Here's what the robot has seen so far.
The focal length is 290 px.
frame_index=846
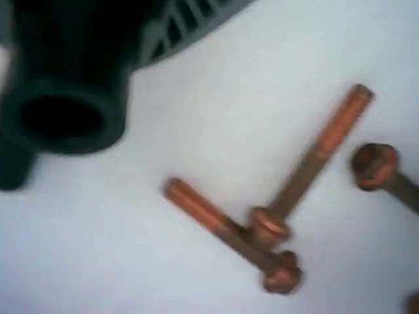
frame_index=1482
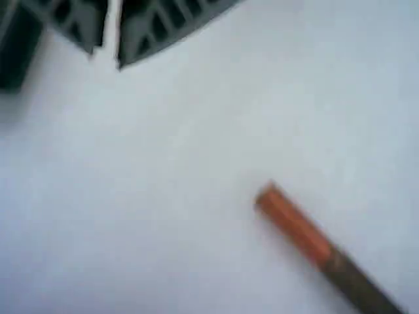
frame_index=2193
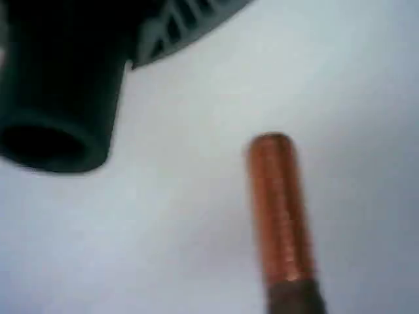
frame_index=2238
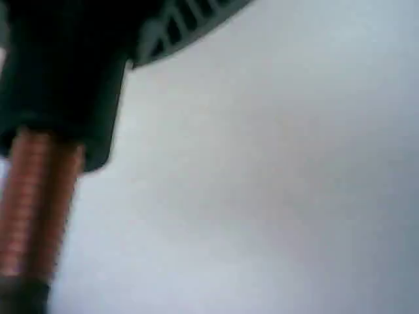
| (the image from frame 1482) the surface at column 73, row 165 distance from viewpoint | 21.7 cm |
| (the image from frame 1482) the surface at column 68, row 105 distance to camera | 21.1 cm |
